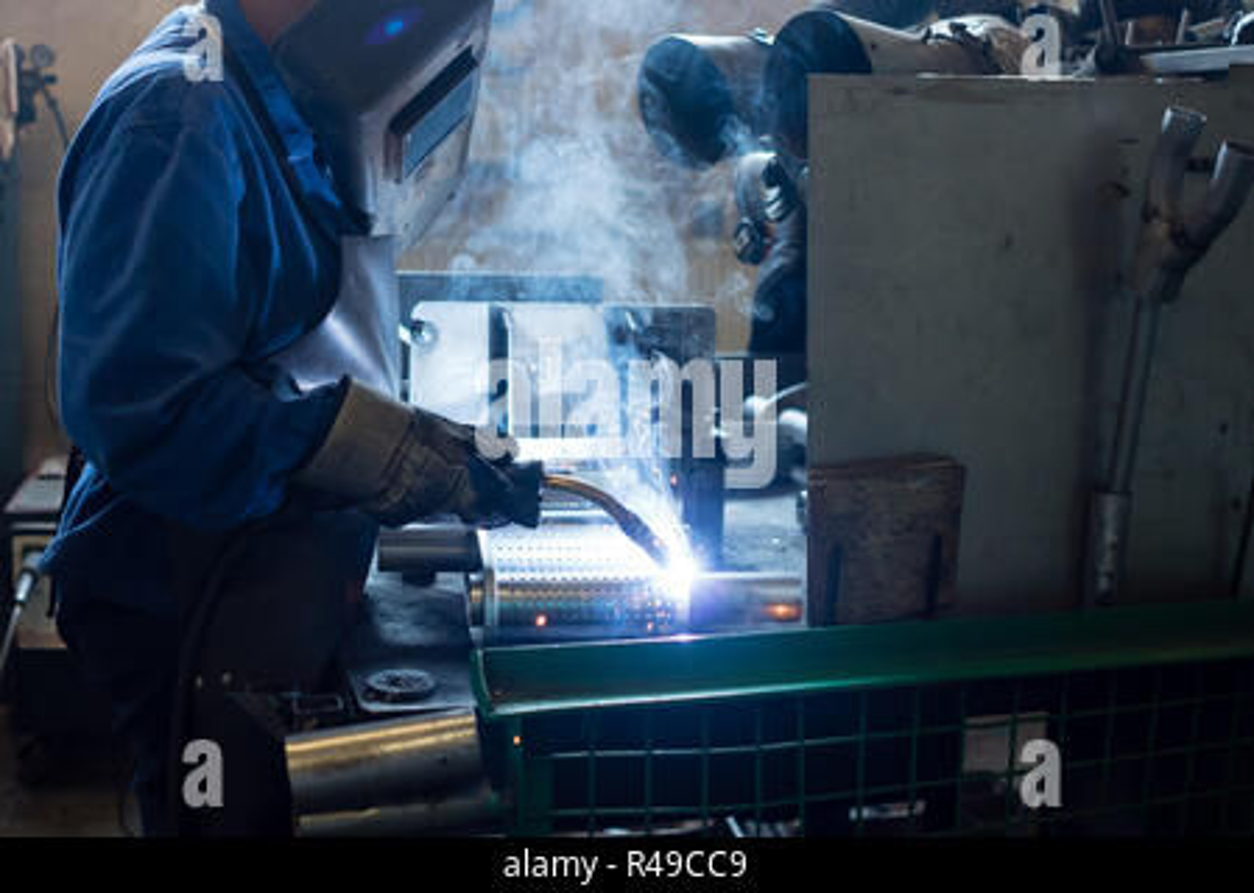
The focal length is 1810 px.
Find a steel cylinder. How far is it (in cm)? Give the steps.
Pixel: (384, 763)
Edge pixels: (289, 777), (478, 746)
Apparent size = √((478 − 289)² + (777 − 746)²) = 192 px
Real size ≈ 21.9 cm
Distance = focal length × real size / apparent size = 1810 × 21.9 / 192 = 206.5 cm
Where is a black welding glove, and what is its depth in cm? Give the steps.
Pixel: (420, 467)
Edge pixels: (322, 445), (537, 495)
Apparent size = √((537 − 322)² + (495 − 445)²) = 221 px
Real size ≈ 30.1 cm
Distance = focal length × real size / apparent size = 1810 × 30.1 / 221 = 246.5 cm
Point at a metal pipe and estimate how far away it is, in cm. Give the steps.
Pixel: (411, 816)
Edge pixels: (297, 830), (501, 805)
Apparent size = √((501 − 297)² + (830 − 805)²) = 206 px
Real size ≈ 23.2 cm
Distance = focal length × real size / apparent size = 1810 × 23.2 / 206 = 203.8 cm
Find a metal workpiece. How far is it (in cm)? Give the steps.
Pixel: (571, 587)
Edge pixels: (470, 579), (685, 595)
Apparent size = √((685 − 470)² + (595 − 579)²) = 216 px
Real size ≈ 29.6 cm
Distance = focal length × real size / apparent size = 1810 × 29.6 / 216 = 248.0 cm
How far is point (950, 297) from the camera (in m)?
2.339
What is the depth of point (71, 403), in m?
2.343
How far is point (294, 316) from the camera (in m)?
2.619
